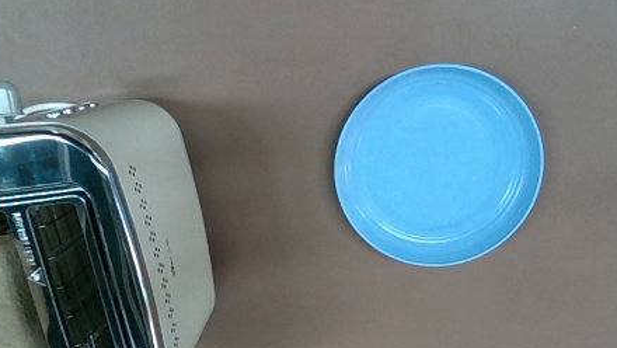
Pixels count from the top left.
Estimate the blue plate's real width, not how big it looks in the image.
20.0 centimetres
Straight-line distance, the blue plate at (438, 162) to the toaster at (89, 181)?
32.0 centimetres
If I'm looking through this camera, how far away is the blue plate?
53.4 centimetres
